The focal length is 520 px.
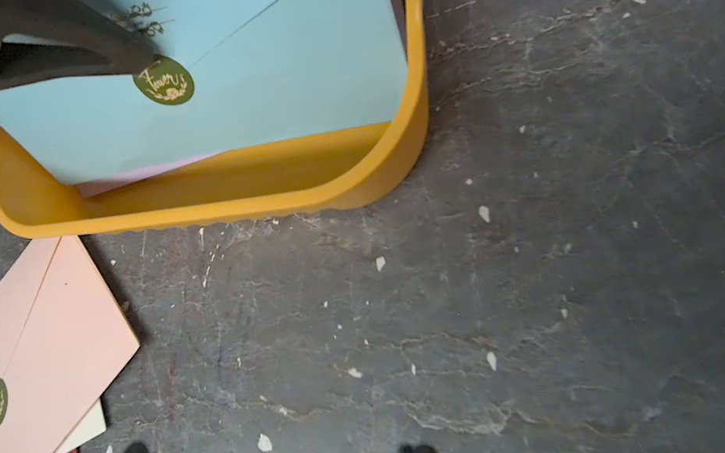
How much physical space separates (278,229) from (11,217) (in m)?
0.140

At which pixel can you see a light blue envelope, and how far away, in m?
(254,42), 0.203 m

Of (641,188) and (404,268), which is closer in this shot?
(641,188)

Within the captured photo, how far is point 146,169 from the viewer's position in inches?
10.68

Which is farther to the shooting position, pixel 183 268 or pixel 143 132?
pixel 183 268

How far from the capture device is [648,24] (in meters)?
0.227

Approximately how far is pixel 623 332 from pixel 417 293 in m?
0.078

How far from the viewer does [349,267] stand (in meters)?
0.254

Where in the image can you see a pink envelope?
(4,396)

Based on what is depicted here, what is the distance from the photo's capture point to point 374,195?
8.98 inches

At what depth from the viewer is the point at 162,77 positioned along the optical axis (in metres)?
0.219

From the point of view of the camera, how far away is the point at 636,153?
0.223 metres

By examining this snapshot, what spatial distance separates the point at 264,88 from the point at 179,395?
0.158m

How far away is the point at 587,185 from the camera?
226mm

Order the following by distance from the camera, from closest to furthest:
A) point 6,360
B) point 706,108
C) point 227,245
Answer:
1. point 706,108
2. point 227,245
3. point 6,360

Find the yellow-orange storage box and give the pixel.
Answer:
(212, 192)

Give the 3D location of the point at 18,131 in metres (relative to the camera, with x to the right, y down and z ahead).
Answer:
(-0.180, -0.046, 0.244)

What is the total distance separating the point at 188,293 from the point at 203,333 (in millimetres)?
23

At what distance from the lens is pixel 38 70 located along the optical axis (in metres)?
0.186

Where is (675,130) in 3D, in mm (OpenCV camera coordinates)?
(118, -36, 219)
